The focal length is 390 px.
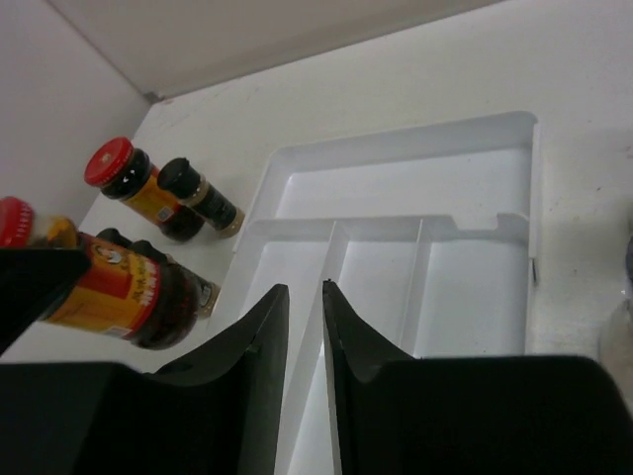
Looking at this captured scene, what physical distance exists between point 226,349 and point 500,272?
0.860 ft

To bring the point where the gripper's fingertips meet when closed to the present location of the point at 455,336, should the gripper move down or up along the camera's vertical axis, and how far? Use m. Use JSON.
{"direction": "down", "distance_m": 0.052}

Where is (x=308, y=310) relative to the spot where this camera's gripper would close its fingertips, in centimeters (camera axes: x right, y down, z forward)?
(-0.4, 4.5, 21.0)

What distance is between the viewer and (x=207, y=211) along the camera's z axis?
17.09 inches

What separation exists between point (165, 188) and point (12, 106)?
1.514 feet

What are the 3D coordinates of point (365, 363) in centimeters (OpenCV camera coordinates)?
(0.9, 2.3, 7.3)

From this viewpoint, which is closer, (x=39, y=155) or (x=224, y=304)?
(x=224, y=304)

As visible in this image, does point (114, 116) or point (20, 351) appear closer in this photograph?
point (20, 351)

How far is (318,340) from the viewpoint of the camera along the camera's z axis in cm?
33.0

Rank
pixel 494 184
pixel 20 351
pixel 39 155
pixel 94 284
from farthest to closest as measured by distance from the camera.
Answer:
pixel 39 155, pixel 20 351, pixel 494 184, pixel 94 284

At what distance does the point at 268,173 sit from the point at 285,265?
108 mm

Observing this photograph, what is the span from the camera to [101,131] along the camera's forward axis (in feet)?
2.531

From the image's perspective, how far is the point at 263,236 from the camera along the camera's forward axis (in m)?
0.416

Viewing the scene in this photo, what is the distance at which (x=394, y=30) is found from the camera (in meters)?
0.533

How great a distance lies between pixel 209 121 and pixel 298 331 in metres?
0.435

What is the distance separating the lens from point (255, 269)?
0.411 metres

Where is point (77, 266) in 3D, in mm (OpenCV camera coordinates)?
(-132, 14, 211)

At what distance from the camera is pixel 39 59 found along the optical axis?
2.210 ft

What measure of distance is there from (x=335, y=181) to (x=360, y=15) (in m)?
0.286

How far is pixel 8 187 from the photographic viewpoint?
63.8cm

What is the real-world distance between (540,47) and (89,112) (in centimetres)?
76.4

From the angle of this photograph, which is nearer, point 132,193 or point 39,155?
point 132,193

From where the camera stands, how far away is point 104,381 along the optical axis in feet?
0.108

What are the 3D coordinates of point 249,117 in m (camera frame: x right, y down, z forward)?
(-0.104, -0.186, 0.586)

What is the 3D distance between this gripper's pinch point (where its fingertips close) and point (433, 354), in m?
0.177

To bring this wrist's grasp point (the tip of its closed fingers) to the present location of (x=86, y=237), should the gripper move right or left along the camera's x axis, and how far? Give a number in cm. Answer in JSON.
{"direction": "left", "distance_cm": 13.1}

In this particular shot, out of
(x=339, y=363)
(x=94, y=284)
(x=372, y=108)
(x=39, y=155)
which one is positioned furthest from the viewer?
(x=39, y=155)
